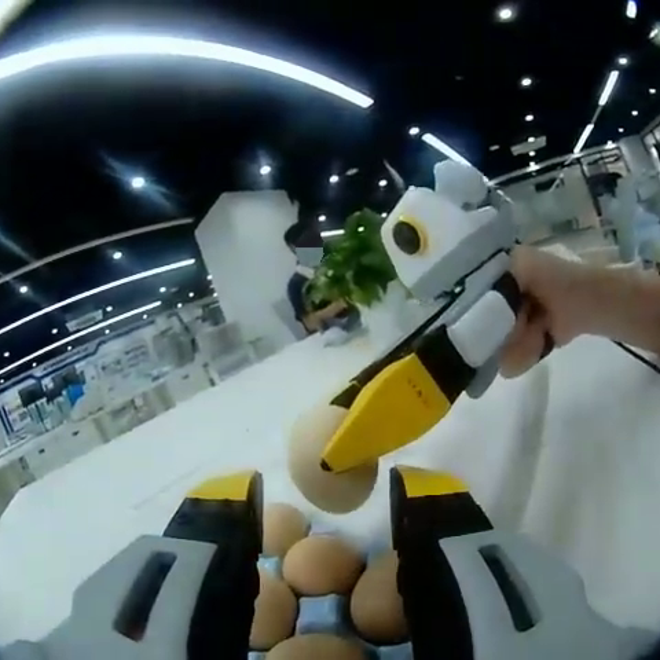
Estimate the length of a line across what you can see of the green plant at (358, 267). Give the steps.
Physical size ≈ 24.5 cm
Edge pixels: (345, 298), (380, 215)
Size in pixels = √((380 - 345)² + (298 - 215)²) = 90 px
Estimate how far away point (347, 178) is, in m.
4.142
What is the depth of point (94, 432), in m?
1.795
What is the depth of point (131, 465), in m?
0.459
